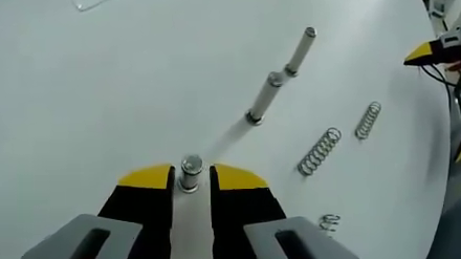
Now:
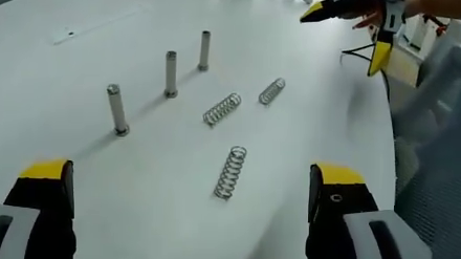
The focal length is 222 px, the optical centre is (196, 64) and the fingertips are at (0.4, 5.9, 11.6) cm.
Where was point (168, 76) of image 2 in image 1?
[254, 101]
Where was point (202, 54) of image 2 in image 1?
[296, 56]
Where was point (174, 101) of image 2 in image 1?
[259, 129]
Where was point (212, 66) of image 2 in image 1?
[299, 67]
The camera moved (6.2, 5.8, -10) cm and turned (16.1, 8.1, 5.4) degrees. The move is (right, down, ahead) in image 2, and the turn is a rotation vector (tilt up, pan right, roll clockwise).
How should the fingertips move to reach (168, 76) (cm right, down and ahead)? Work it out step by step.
In image 1: (254, 101)
Lens distortion: small
Corrected for the turn = (254, 101) rotated by (-16.1, -8.1, -5.4) degrees = (231, 163)
Disparity in y = 163 - 76 = 87 px
Pixels from centre = 163 - 64 = 99 px
Depth = (focal length * move down - pixels from centre * move ahead) / disparity = (222 * 5.8 - 99 * (-10)) / 87 = (1287.6 - (-990)) / 87 = 2277.6 / 87 = 26.2 cm
Right of the camera = (x - centre x) * depth / focal length = (168 - 196) * 26.2 / 222 = -3.3 cm
Down from the camera = (y - centre y) * depth / focal length = (76 - 64) * 26.2 / 222 = 1.4 cm
Offset = (right, down, depth) - fingertips = (-3.3, 1.4, 26.2) - (0.4, 5.9, 11.6) = (-3.7, -4.5, 14.6) cm
Between the fingers? no
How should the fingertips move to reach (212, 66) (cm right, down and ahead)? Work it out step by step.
In image 1: (299, 67)
Lens distortion: too large to triangulate
Depth by eye ~ 33.6 cm
Right of the camera ~ 2.3 cm
Down from the camera ~ 0.4 cm
Offset = (right, down, depth) - fingertips = (2.3, 0.4, 33.6) - (0.4, 5.9, 11.6) = (1.9, -5.5, 22.0) cm
Between the fingers? no
